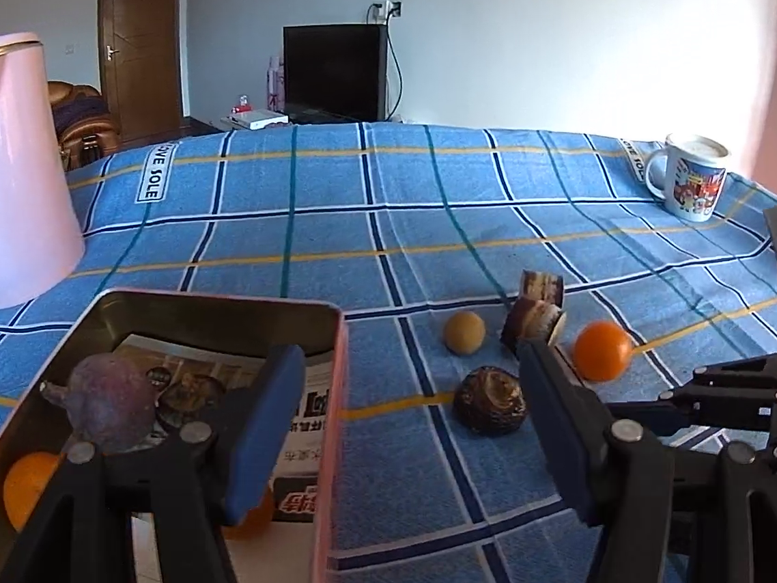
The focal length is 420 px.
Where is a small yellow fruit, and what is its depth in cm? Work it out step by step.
Location: (465, 331)
Edge pixels: (454, 353), (474, 313)
Size in the image = √((474 - 454)² + (353 - 313)²) = 45 px
Actual size ≈ 2.6 cm
Depth = focal length · actual size / size in the image = 420 · 2.6 / 45 = 24.3 cm
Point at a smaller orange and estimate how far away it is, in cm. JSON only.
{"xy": [601, 349], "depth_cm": 21.3}
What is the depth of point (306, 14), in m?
2.033
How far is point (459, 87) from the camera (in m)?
1.527
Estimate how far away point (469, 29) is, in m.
1.407
